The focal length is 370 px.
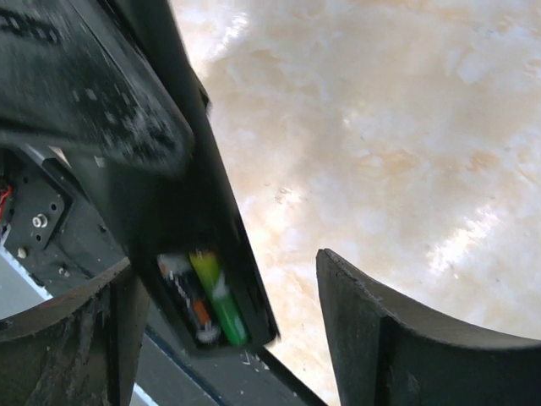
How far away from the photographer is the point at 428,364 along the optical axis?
0.063 metres

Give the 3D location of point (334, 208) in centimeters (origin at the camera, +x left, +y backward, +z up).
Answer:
(-4.5, -26.3, -0.4)

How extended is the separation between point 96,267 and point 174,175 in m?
0.291

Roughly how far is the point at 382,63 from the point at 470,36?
0.050 metres

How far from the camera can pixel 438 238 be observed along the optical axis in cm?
24.7

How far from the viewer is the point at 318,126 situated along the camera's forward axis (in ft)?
0.837

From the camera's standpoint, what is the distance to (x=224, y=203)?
10.1 centimetres

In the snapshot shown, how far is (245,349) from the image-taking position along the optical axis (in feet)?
0.439

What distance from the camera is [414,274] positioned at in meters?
0.256

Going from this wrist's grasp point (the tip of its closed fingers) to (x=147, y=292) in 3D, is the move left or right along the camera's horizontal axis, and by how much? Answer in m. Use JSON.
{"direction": "left", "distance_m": 0.031}

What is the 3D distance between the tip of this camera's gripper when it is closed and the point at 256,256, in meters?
0.141

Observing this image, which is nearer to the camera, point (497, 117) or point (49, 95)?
point (49, 95)

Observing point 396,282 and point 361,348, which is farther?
point 396,282

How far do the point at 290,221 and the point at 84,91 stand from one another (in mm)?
212

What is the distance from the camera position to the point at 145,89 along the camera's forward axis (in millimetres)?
73

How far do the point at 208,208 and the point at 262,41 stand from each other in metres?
0.192

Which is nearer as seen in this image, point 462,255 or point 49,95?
point 49,95

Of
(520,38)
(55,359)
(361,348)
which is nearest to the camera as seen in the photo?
(55,359)

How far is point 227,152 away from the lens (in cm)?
27.8

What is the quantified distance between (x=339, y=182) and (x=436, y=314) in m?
0.176

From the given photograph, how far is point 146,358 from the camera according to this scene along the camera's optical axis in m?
0.331

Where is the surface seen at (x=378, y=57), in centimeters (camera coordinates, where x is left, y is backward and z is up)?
(-6.8, -23.7, 9.2)

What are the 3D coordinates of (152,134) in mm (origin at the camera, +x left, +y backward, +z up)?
(26, -78, 15)

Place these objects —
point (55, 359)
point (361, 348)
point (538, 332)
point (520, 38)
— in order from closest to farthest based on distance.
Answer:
point (55, 359)
point (361, 348)
point (520, 38)
point (538, 332)

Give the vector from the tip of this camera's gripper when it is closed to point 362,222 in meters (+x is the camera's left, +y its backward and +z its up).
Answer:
(-0.078, -0.111, 0.008)

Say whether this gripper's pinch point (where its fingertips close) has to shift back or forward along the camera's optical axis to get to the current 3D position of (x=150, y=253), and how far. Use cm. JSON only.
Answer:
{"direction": "back", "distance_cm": 4.1}

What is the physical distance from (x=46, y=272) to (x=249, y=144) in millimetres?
248
